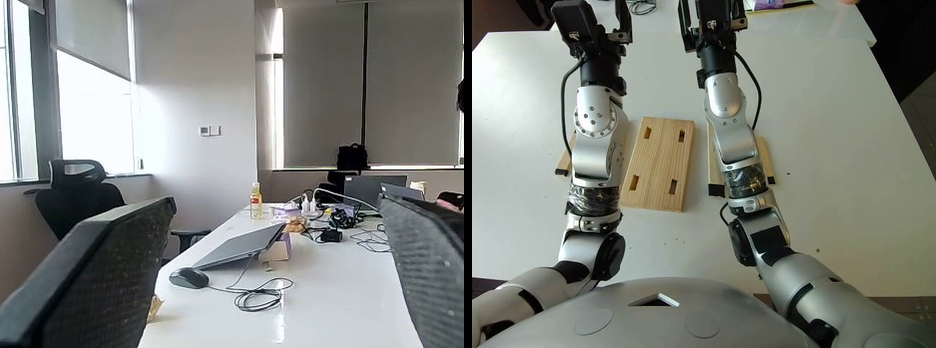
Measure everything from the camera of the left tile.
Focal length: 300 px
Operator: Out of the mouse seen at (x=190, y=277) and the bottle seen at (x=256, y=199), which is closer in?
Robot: The mouse.
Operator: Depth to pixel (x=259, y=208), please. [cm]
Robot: 154.4 cm.
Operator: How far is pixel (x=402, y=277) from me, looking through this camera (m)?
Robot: 0.077 m.
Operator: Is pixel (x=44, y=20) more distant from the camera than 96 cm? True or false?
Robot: True.
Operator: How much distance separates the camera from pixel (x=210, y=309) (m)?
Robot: 0.630 m.
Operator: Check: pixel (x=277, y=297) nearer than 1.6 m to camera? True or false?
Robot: True.
